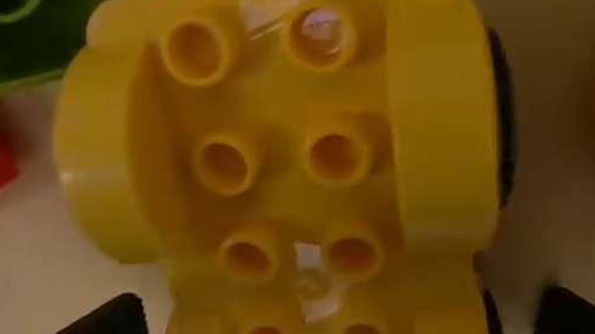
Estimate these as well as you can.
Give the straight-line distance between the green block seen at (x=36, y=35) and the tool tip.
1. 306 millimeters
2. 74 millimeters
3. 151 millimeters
2
